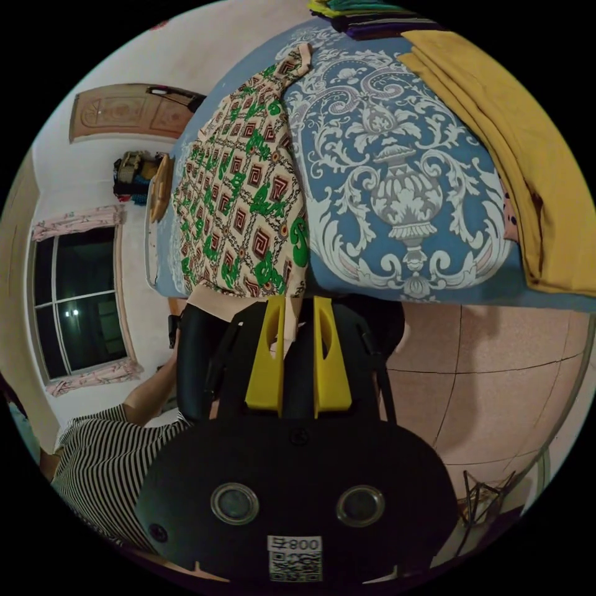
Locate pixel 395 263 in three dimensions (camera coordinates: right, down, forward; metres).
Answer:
(0.105, -0.045, 0.175)

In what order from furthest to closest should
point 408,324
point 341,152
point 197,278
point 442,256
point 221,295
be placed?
point 408,324 → point 197,278 → point 221,295 → point 341,152 → point 442,256

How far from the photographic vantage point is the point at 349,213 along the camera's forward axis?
19.4 cm

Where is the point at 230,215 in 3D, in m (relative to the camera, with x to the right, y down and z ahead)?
(-0.168, -0.210, 0.364)

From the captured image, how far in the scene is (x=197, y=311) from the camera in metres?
0.414

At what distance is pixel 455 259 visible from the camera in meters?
0.132

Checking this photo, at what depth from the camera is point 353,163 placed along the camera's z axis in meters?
0.178

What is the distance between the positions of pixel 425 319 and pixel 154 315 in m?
4.082

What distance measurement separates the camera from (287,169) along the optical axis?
0.231 meters

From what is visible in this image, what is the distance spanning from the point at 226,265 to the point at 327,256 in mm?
269

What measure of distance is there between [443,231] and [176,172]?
1.336 meters

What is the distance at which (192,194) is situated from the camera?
54.7cm

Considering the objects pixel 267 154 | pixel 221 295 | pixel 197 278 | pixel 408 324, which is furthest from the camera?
pixel 408 324

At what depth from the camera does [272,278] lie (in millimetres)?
292

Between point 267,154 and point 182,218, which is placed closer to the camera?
point 267,154

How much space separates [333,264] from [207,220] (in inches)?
17.72

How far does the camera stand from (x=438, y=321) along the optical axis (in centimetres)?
61.6

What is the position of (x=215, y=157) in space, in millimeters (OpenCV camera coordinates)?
(-276, -471, 404)

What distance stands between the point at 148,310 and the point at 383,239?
4.005 meters

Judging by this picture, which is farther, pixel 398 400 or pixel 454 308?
pixel 398 400

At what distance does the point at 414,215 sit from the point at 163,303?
401.3 cm

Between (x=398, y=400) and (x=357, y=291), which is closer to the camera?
(x=357, y=291)

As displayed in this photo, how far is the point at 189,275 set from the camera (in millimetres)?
592
